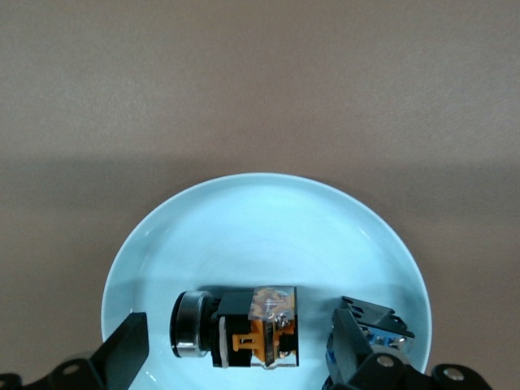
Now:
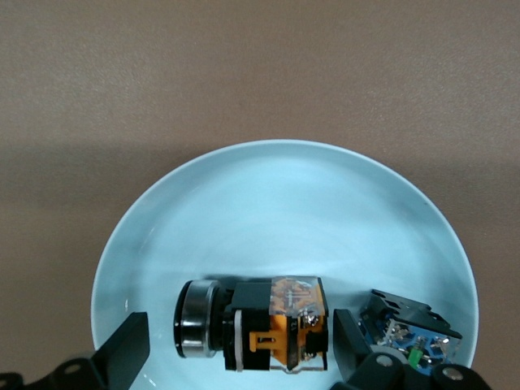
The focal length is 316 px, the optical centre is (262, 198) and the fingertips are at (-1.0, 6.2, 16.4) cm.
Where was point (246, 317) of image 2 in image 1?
[229, 322]
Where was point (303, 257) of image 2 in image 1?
[282, 269]
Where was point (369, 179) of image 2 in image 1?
[335, 203]
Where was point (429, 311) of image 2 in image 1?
[391, 314]
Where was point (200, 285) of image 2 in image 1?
[192, 295]
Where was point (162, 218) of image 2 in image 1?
[162, 235]
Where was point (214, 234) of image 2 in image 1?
[207, 250]
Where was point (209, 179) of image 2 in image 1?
[201, 204]
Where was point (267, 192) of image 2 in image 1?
[251, 215]
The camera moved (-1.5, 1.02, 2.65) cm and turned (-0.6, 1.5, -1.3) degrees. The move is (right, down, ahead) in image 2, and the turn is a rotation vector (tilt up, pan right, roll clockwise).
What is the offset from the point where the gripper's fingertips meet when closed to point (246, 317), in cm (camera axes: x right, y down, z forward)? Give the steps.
Same point in image 1: (229, 322)
Lens distortion: small
Corrected for the turn = (229, 322) rotated by (0.6, -1.5, 1.3) degrees = (218, 318)
Parallax in x = 218 - 246 = -28 px
Pixels from centre = 218 - 262 = -44 px
Depth = (focal length * move right - pixels from centre * move ahead) / parallax = (316 * (-1.5) - (-44) * 2.65) / (-28) = (-474 - (-116.6)) / (-28) = -357.4 / (-28) = 12.8 cm
Right of the camera = (x - centre x) * depth / focal length = (246 - 262) * 12.8 / 316 = -0.6 cm
Down from the camera = (y - centre y) * depth / focal length = (317 - 198) * 12.8 / 316 = 4.8 cm
From the fingertips = (right, down, depth) - fingertips = (-0.6, 4.8, 12.8) - (-1.0, 6.2, 16.4) = (0.4, -1.4, -3.6) cm
Between the fingers? maybe
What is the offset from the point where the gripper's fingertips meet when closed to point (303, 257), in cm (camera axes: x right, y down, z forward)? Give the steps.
Same point in image 1: (282, 269)
Lens distortion: small
Corrected for the turn = (282, 269) rotated by (0.6, -1.5, 1.3) degrees = (272, 266)
Parallax in x = 272 - 303 = -31 px
Pixels from centre = 272 - 262 = 10 px
Depth = (focal length * move right - pixels from centre * move ahead) / parallax = (316 * (-1.5) - 10 * 2.65) / (-31) = (-474 - 26.5) / (-31) = -500.5 / (-31) = 16.1 cm
Right of the camera = (x - centre x) * depth / focal length = (303 - 262) * 16.1 / 316 = 2.1 cm
Down from the camera = (y - centre y) * depth / focal length = (257 - 198) * 16.1 / 316 = 3.0 cm
From the fingertips = (right, down, depth) - fingertips = (2.1, 3.0, 16.1) - (-1.0, 6.2, 16.4) = (3.1, -3.2, -0.3) cm
Between the fingers? no
